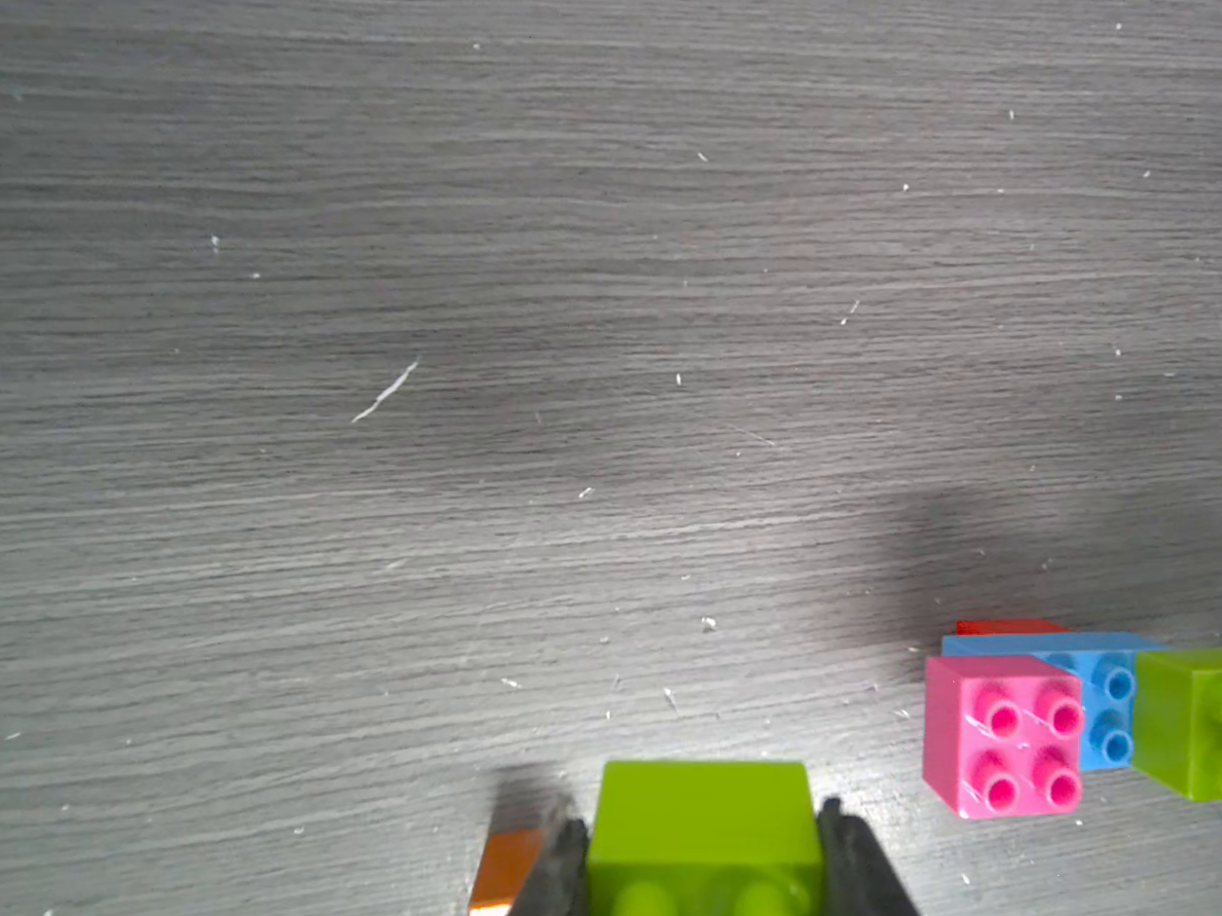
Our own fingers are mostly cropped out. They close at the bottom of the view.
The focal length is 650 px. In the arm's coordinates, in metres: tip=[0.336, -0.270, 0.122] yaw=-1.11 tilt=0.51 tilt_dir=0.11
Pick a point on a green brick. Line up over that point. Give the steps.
Green brick: pixel (702, 849)
Going straight down, the gripper lands at: (696, 860)
Gap right in the image ≈ -0.002 m
Gap up in the image ≈ 0.009 m
Image right, in the arm's axes = (cos(yaw), sin(yaw)) = (cos(-1.11), sin(-1.11)) = (0.445, -0.896)
Image up, in the arm's axes = (-sin(yaw), cos(yaw)) = (0.896, 0.445)
Move = gap right · image right + gap up · image up = -0.002 · (0.445, -0.896) + 0.009 · (0.896, 0.445) = (0.007, 0.006) m
New position = tip + move = (0.336, -0.270) + (0.007, 0.006) = (0.343, -0.264) m
Length of the move = √(0.007² + 0.006²) = 0.009 m
Lined up before the move (within 0.02 m)? 0.009 < 0.02, so yes
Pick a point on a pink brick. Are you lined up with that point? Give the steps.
Pink brick: pixel (1001, 703)
Going straight down, the gripper lands at: (696, 860)
Gap right in the image ≈ 0.080 m
Gap up in the image ≈ 0.005 m
Image right, in the arm's axes = (cos(yaw), sin(yaw)) = (cos(-1.11), sin(-1.11)) = (0.445, -0.896)
Image up, in the arm's axes = (-sin(yaw), cos(yaw)) = (0.896, 0.445)
Move = gap right · image right + gap up · image up = 0.080 · (0.445, -0.896) + 0.005 · (0.896, 0.445) = (0.040, -0.069) m
New position = tip + move = (0.336, -0.270) + (0.040, -0.069) = (0.376, -0.339) m
Length of the move = √(0.040² + (-0.069)²) = 0.080 m
Lined up (within 0.02 m)? 0.080 ≥ 0.02, so no
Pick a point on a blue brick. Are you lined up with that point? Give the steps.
Blue brick: pixel (1098, 654)
Going straight down, the gripper lands at: (696, 860)
Gap right in the image ≈ 0.121 m
Gap up in the image ≈ 0.009 m
Image right, in the arm's axes = (cos(yaw), sin(yaw)) = (cos(-1.11), sin(-1.11)) = (0.445, -0.896)
Image up, in the arm's axes = (-sin(yaw), cos(yaw)) = (0.896, 0.445)
Move = gap right · image right + gap up · image up = 0.121 · (0.445, -0.896) + 0.009 · (0.896, 0.445) = (0.062, -0.104) m
New position = tip + move = (0.336, -0.270) + (0.062, -0.104) = (0.398, -0.374) m
Length of the move = √(0.062² + (-0.104)²) = 0.121 m
Lined up (within 0.02 m)? 0.121 ≥ 0.02, so no
